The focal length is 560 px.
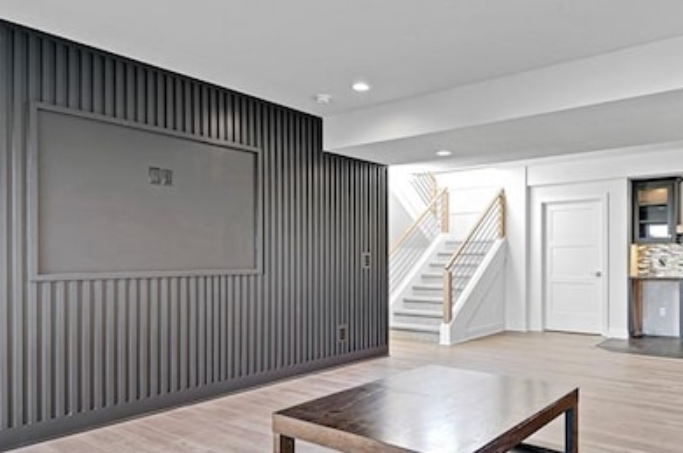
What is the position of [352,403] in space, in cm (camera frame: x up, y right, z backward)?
(-91, 6, -286)

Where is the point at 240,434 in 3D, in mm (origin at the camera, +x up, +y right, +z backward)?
(-1388, -655, -3773)

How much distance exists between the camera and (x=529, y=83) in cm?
414

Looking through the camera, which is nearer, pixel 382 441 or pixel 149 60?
pixel 382 441

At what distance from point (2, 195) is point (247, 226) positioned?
188 cm

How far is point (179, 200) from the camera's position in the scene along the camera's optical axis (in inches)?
185

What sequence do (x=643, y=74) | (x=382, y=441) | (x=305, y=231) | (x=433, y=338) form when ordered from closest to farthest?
1. (x=382, y=441)
2. (x=643, y=74)
3. (x=305, y=231)
4. (x=433, y=338)

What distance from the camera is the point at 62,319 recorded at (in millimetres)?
3942

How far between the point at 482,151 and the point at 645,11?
2.56m

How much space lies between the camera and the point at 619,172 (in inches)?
298

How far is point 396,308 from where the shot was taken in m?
8.52

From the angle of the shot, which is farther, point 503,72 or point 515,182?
point 515,182

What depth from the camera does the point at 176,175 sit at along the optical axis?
184 inches

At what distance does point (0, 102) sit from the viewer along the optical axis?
3.77 metres

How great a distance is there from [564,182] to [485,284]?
1958 mm

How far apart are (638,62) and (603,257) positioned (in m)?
5.00

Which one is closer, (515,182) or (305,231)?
(305,231)

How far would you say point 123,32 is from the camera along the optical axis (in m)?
3.77

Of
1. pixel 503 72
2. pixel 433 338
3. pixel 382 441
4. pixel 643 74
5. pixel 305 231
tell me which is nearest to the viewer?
pixel 382 441

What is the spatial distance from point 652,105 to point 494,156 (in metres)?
2.54

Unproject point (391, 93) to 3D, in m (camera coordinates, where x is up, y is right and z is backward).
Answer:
(1.12, 0.44, -4.84)

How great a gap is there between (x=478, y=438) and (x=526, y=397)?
72 centimetres

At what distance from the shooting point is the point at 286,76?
4509 millimetres
